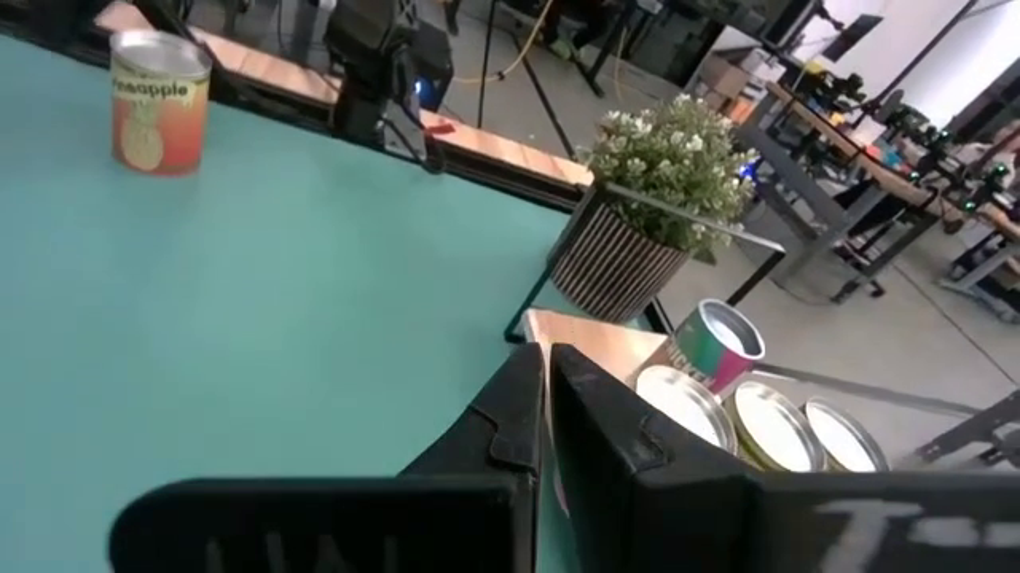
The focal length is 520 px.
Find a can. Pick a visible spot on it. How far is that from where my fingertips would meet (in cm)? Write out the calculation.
Where the fingertips would meet: pixel (555, 372), depth ≈ 10.9 cm
Can: pixel (160, 104), depth ≈ 39.4 cm
Ahead = object depth - fingertip depth = 39.4 - 10.9 = 28.5 cm
Right of the fingertips ≈ -27.5 cm
Down from the fingertips ≈ -15.7 cm
Total distance = √(ahead² + right² + down²) = √(28.5² + (-27.5)² + (-15.7)²) = 42.6 cm
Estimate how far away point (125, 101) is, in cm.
39.1
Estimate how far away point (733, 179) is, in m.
0.477
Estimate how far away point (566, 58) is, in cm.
405.4
